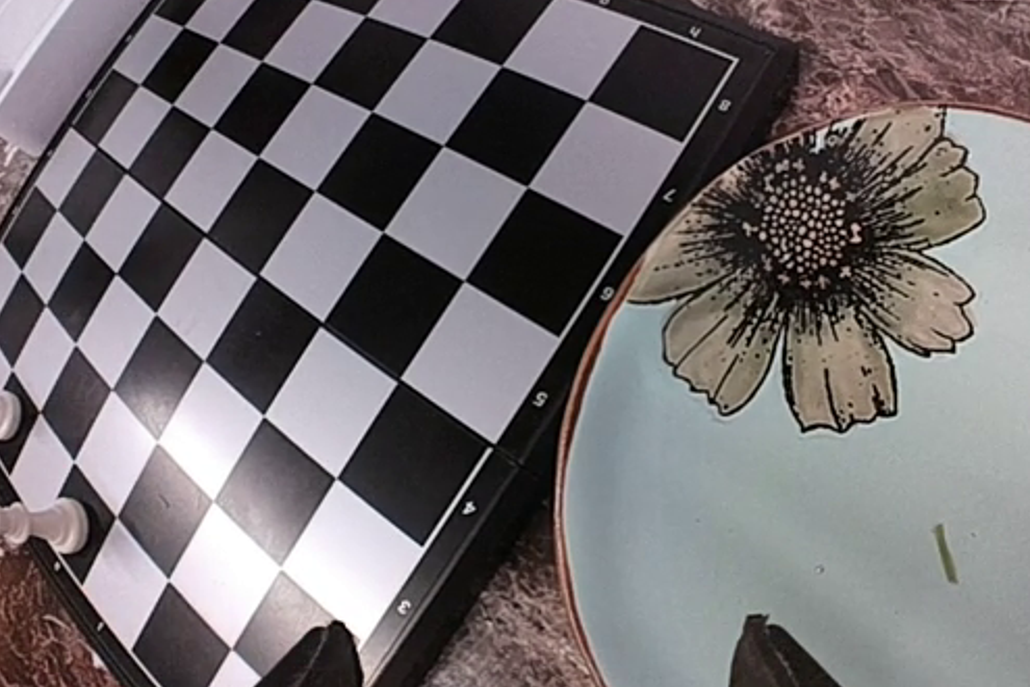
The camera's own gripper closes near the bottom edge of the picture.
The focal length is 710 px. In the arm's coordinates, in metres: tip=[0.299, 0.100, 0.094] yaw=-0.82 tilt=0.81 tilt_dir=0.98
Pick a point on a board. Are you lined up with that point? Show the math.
Board: at (296, 282)
Going straight down, the gripper lands at: (612, 618)
Gap right in the image ≈ -0.094 m
Gap up in the image ≈ 0.093 m
Image right, in the arm's axes = (cos(yaw), sin(yaw)) = (cos(-0.82), sin(-0.82)) = (0.682, -0.731)
Image up, in the arm's axes = (-sin(yaw), cos(yaw)) = (0.731, 0.682)
Move = gap right × image right + gap up × image up = -0.094 × (0.682, -0.731) + 0.093 × (0.731, 0.682) = (0.004, 0.132) m
New position = tip + move = (0.299, 0.100) + (0.004, 0.132) = (0.303, 0.232) m
Length of the move = √(0.004² + 0.132²) = 0.132 m
Lined up (within 0.02 m)? 0.132 ≥ 0.02, so no
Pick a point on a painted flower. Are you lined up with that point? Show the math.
Painted flower: at (800, 250)
Going straight down, the gripper lands at: (612, 618)
Gap right in the image ≈ 0.051 m
Gap up in the image ≈ 0.089 m
Image right, in the arm's axes = (cos(yaw), sin(yaw)) = (cos(-0.82), sin(-0.82)) = (0.682, -0.731)
Image up, in the arm's axes = (-sin(yaw), cos(yaw)) = (0.731, 0.682)
Move = gap right × image right + gap up × image up = 0.051 × (0.682, -0.731) + 0.089 × (0.731, 0.682) = (0.100, 0.023) m
New position = tip + move = (0.299, 0.100) + (0.100, 0.023) = (0.399, 0.123) m
Length of the move = √(0.100² + 0.023²) = 0.103 m
Lined up (within 0.02 m)? 0.103 ≥ 0.02, so no
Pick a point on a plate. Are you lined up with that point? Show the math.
Plate: at (902, 394)
Going straight down, the gripper lands at: (612, 618)
Gap right in the image ≈ 0.075 m
Gap up in the image ≈ 0.049 m
Image right, in the arm's axes = (cos(yaw), sin(yaw)) = (cos(-0.82), sin(-0.82)) = (0.682, -0.731)
Image up, in the arm's axes = (-sin(yaw), cos(yaw)) = (0.731, 0.682)
Move = gap right × image right + gap up × image up = 0.075 × (0.682, -0.731) + 0.049 × (0.731, 0.682) = (0.087, -0.021) m
New position = tip + move = (0.299, 0.100) + (0.087, -0.021) = (0.386, 0.079) m
Length of the move = √(0.087² + (-0.021)²) = 0.089 m
Lined up (within 0.02 m)? 0.089 ≥ 0.02, so no
